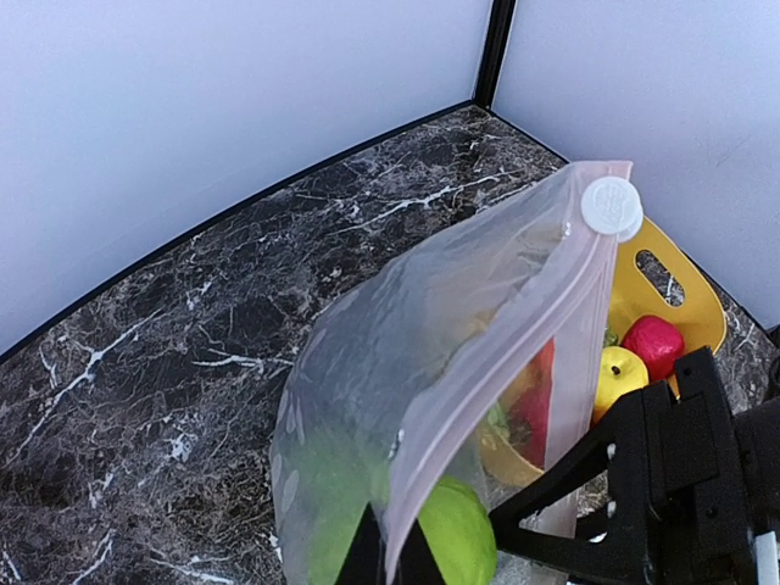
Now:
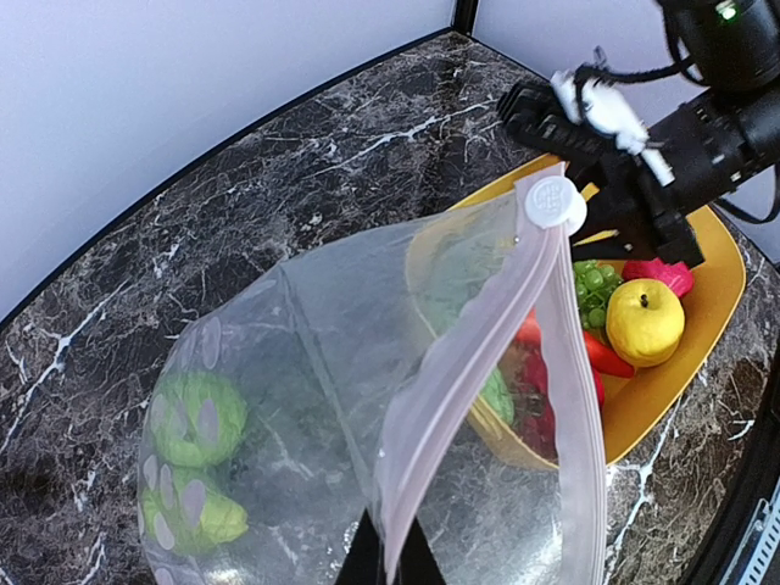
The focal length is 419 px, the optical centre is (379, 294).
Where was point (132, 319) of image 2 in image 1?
[163, 344]
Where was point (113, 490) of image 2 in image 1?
[128, 492]
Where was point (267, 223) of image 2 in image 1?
[292, 272]
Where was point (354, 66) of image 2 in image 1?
[380, 133]
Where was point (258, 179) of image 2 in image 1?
[287, 232]
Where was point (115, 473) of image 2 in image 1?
[131, 477]
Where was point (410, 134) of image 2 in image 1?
[425, 201]
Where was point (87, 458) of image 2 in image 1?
[106, 461]
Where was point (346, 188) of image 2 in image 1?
[365, 247]
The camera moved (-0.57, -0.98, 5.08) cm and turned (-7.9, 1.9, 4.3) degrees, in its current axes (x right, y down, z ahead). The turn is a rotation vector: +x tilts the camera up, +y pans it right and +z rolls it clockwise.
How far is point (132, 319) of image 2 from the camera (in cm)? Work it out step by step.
Same point in image 1: (163, 344)
Lens distortion: too large to triangulate
Estimated depth ≈ 37.3 cm
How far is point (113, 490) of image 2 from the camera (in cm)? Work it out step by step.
Same point in image 1: (128, 492)
Lens distortion: too large to triangulate
Estimated depth ≈ 29.8 cm
